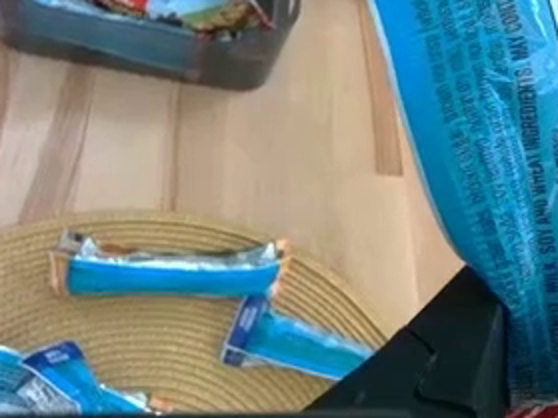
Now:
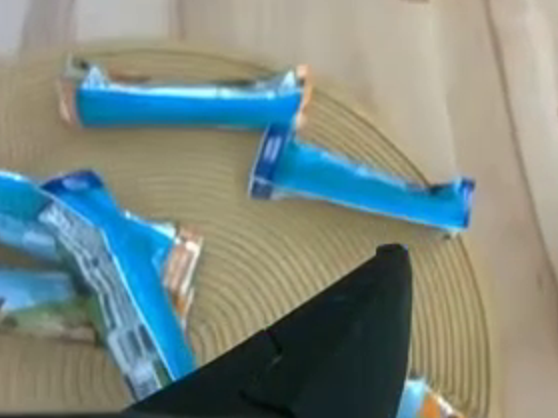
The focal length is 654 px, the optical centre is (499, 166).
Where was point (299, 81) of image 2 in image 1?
[278, 253]
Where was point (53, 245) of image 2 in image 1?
[25, 414]
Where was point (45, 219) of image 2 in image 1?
[23, 393]
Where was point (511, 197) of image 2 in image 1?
hidden
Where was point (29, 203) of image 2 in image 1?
[8, 375]
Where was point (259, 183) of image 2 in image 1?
[231, 351]
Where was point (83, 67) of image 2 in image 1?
[77, 239]
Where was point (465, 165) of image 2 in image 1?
hidden
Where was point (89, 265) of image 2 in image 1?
out of view
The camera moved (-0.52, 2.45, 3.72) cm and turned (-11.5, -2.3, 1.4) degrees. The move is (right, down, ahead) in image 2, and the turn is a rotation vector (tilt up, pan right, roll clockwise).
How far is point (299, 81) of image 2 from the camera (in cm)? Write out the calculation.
Same point in image 1: (278, 253)
Lens distortion: small
Corrected for the turn = (278, 253) rotated by (11.5, 2.3, -1.4) degrees = (309, 126)
Shift in y = 126 − 81 = 45 px
Pixels from centre = 126 − 166 = -40 px
Depth = (focal length × move down − pixels from centre × move ahead) ÷ shift = (654 × 2.45 − (-40) × 3.72) ÷ 45 = (1602.3 − (-148.8)) ÷ 45 = 1751.1 ÷ 45 = 38.9 cm
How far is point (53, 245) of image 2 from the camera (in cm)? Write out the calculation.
Same point in image 1: (25, 414)
Lens distortion: too large to triangulate
Estimated depth ≈ 30.0 cm
